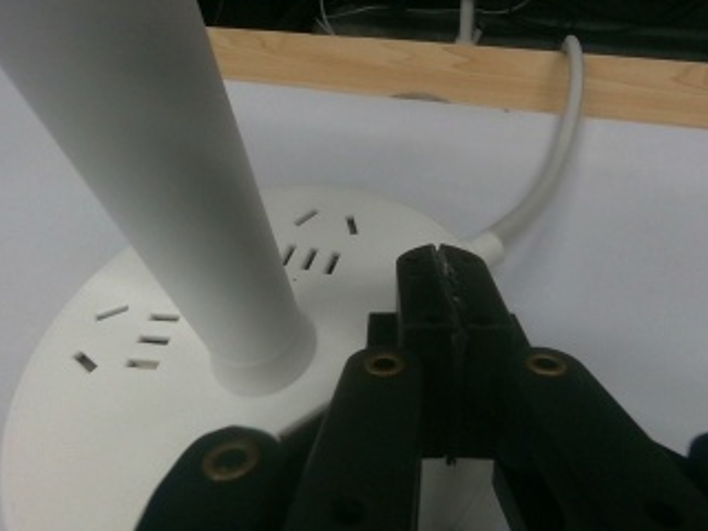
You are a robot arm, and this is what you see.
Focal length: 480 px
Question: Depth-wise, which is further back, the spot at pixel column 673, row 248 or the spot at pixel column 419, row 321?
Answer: the spot at pixel column 673, row 248

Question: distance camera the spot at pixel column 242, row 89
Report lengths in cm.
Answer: approx. 25.1 centimeters

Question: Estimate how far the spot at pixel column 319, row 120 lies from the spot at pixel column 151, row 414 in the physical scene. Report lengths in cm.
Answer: approx. 15.8 centimeters

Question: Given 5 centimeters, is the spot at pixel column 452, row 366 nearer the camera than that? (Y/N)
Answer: N

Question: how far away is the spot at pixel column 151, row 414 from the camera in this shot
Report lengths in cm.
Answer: approx. 10.8 centimeters

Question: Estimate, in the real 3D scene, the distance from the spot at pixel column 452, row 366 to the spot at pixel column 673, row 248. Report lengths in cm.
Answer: approx. 12.5 centimeters

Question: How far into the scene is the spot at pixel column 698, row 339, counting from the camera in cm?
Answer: approx. 13.4 centimeters

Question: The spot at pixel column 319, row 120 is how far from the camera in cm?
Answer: approx. 22.6 centimeters

